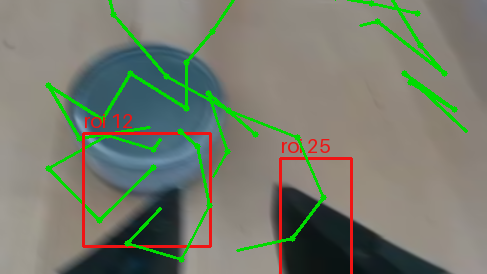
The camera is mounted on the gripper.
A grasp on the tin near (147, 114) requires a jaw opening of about 81 mm.
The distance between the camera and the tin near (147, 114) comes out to 211 mm.
